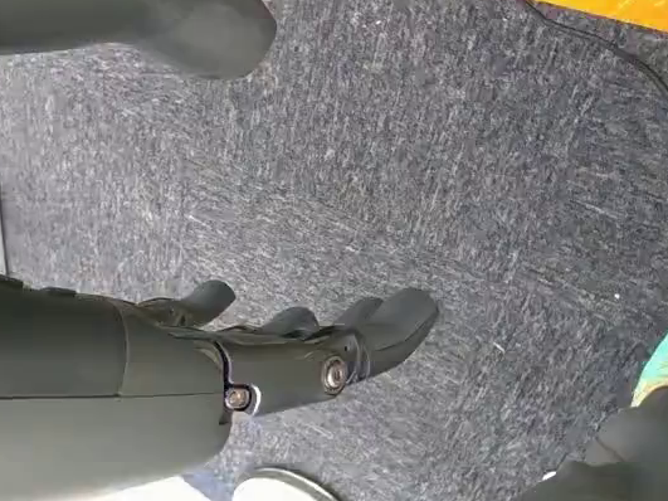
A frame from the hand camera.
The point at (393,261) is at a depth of seventy-seven centimetres.
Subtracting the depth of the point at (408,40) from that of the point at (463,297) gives eleven centimetres.
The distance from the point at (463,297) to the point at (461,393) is sixteen centimetres.
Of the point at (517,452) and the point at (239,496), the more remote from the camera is the point at (239,496).
